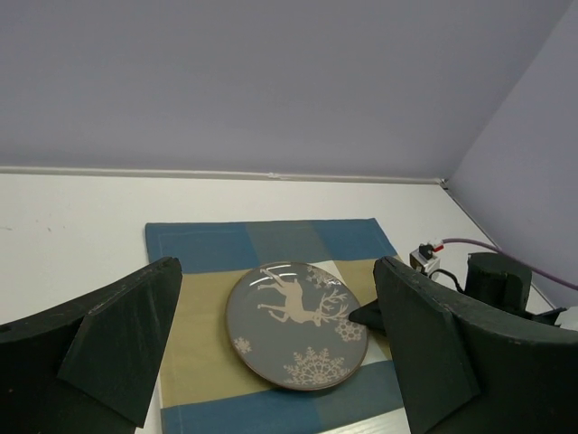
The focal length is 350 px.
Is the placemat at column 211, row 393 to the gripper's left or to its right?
left
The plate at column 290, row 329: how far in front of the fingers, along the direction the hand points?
0.121m
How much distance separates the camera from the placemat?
0.424m
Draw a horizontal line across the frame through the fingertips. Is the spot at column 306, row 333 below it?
yes
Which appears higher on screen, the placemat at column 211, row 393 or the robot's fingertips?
the robot's fingertips
